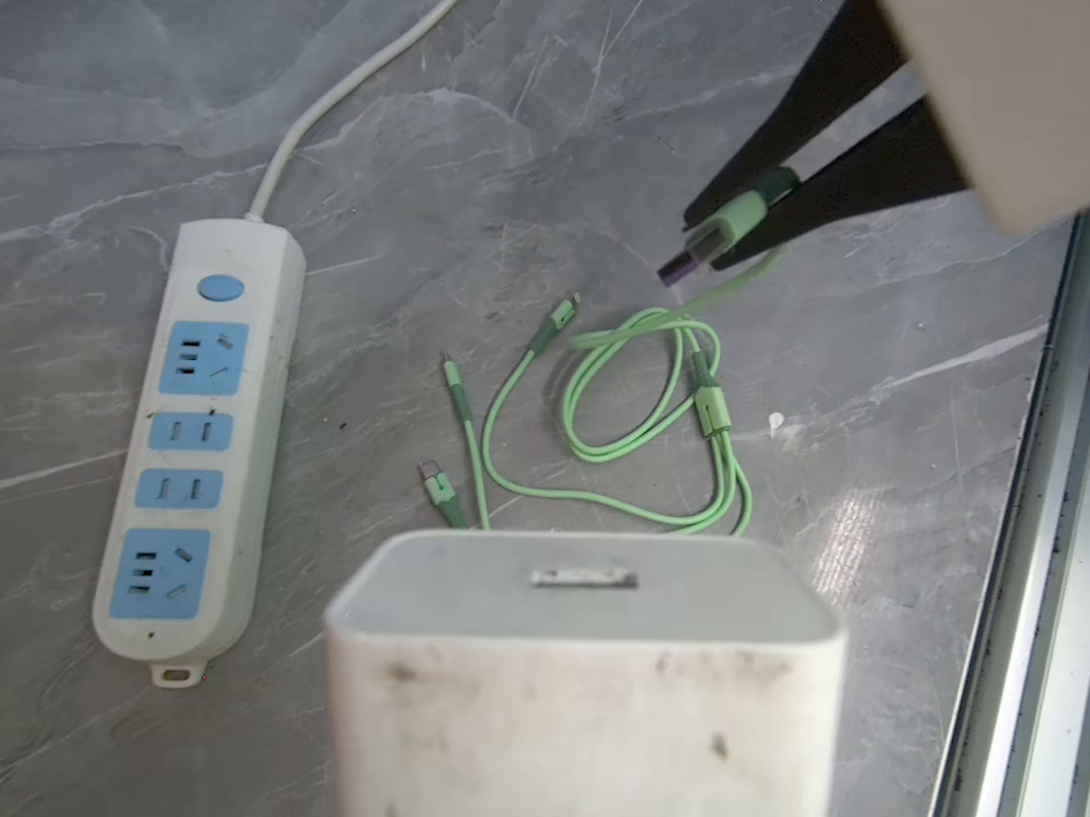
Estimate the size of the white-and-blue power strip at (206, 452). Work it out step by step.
True span ≈ 19.9 cm
Edge pixels: (156, 684), (256, 222)
Span in pixels = √((256 - 156)² + (684 - 222)²) = 473 px
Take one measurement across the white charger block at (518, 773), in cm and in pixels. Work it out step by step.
True span ≈ 5.0 cm
Edge pixels: (336, 773), (832, 773)
Span in pixels = 832 - 336 = 496 px
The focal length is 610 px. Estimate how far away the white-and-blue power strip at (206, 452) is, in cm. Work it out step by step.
Depth = focal length × true span / span in pixels = 610 × 19.9 / 473 = 25.7 cm
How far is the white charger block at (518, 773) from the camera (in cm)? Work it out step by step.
Depth = focal length × true span / span in pixels = 610 × 5.0 / 496 = 6.1 cm
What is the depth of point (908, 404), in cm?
32.2
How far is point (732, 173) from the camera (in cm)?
14.3
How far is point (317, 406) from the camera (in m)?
0.30
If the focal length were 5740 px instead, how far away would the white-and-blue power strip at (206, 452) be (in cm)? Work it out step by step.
Depth = focal length × true span / span in pixels = 5740 × 19.9 / 473 = 241.5 cm
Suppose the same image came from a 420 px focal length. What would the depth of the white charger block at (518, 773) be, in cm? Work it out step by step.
Depth = focal length × true span / span in pixels = 420 × 5.0 / 496 = 4.2 cm
